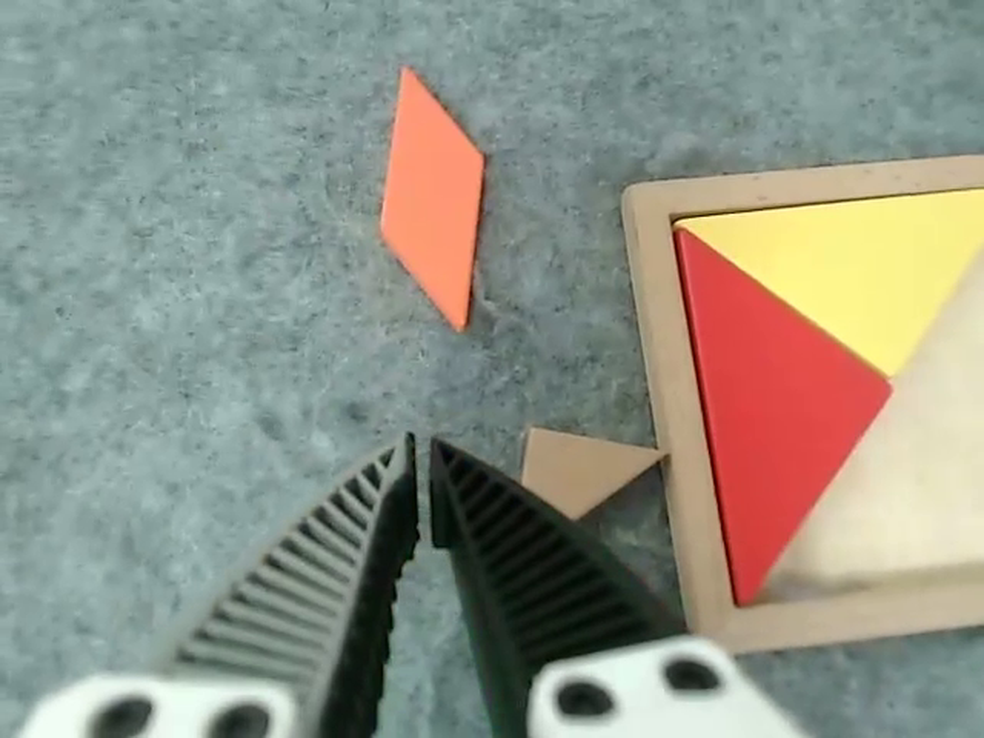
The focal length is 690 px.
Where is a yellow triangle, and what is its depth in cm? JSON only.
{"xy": [869, 268], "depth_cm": 17.8}
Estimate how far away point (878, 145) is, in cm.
19.3
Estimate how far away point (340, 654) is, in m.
0.08
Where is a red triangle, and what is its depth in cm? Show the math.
Location: (791, 400)
Edges: (704, 418), (890, 388)
Span in the image = √((890 - 704)² + (418 - 388)²) = 188 px
True span ≈ 4.7 cm
Depth = focal length · true span / span in the image = 690 · 4.7 / 188 = 17.2 cm
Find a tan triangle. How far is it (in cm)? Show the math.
Location: (572, 472)
Edges: (583, 514), (596, 440)
Span in the image = √((596 - 583)² + (514 - 440)²) = 75 px
True span ≈ 1.8 cm
Depth = focal length · true span / span in the image = 690 · 1.8 / 75 = 16.6 cm
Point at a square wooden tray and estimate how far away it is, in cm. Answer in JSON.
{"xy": [930, 603], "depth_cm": 16.8}
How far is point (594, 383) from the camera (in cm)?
18.1
